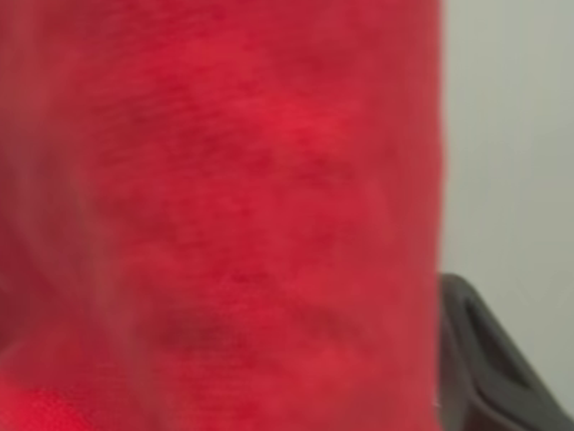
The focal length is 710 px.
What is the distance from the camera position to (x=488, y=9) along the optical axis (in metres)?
0.56

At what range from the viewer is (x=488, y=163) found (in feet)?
1.99

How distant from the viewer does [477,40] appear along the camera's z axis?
0.57 meters

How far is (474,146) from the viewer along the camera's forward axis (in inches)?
23.82

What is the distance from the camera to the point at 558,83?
1.831 feet
